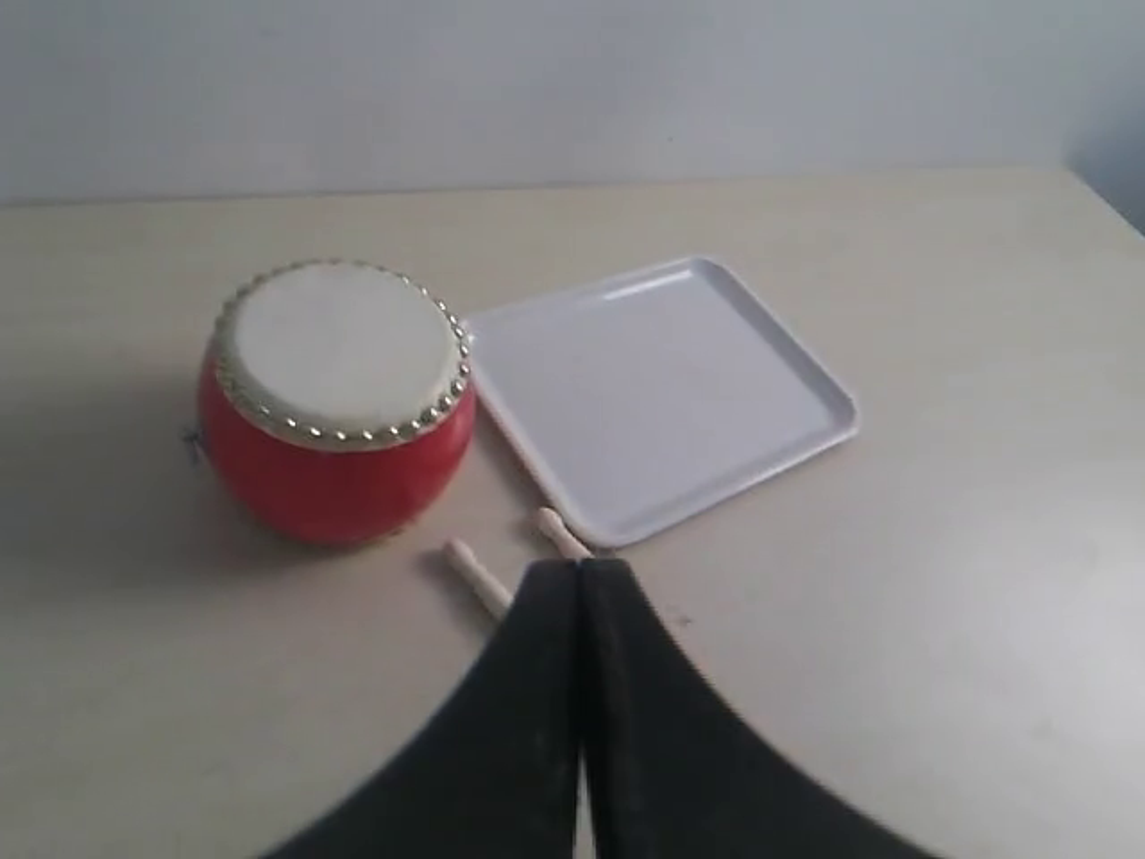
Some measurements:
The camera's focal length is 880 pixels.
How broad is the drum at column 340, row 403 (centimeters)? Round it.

Roughly 13 cm

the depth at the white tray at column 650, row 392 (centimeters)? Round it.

Roughly 61 cm

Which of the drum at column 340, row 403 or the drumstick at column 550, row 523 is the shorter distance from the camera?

The drum

